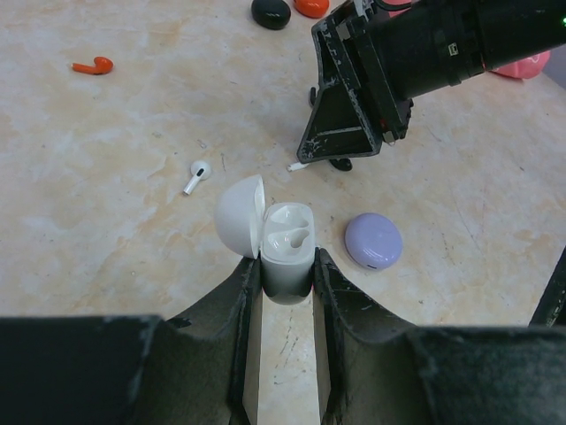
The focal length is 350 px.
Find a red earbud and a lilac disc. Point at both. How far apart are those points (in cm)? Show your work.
Red earbud: pixel (93, 65), depth ≈ 31.3 cm
Lilac disc: pixel (373, 240), depth ≈ 28.1 cm
Difference across the image ≈ 29.3 cm
Depth difference = 31.3 - 28.1 = 3.2 cm
Distance = √(difference across the image² + depth difference²) = √(29.3² + 3.2²) = 29.5 cm
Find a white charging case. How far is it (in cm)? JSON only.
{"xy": [289, 252], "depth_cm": 12.3}
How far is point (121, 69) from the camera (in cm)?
32.0
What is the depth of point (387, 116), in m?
0.24
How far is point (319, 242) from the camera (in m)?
0.29
